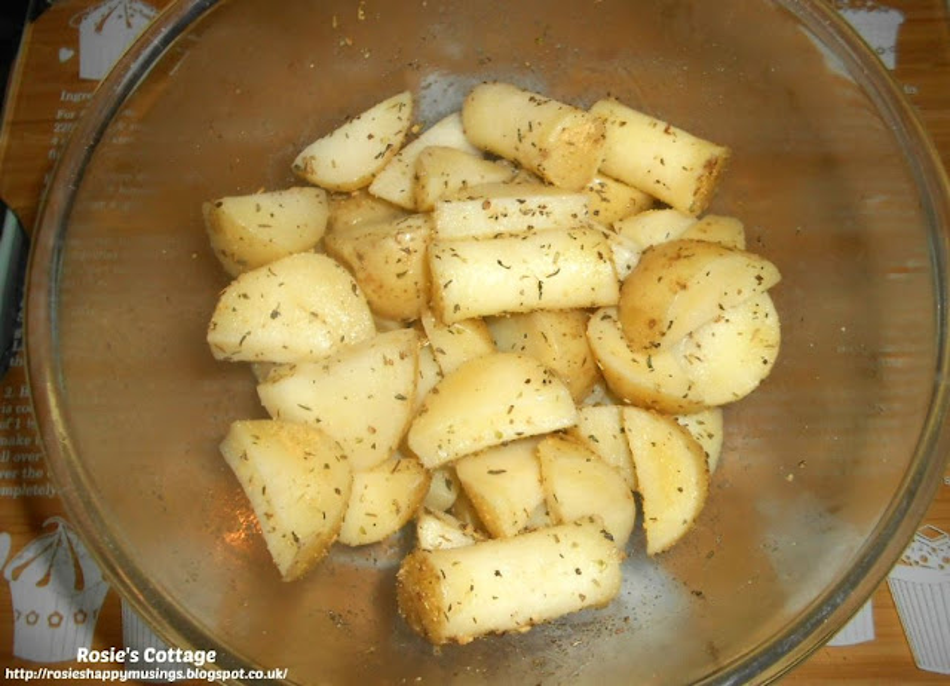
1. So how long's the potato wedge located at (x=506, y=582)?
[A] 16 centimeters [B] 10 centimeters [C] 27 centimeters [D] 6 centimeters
[D]
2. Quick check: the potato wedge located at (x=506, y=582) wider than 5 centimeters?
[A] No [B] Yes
[A]
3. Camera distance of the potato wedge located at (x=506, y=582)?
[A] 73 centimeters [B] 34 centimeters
[B]
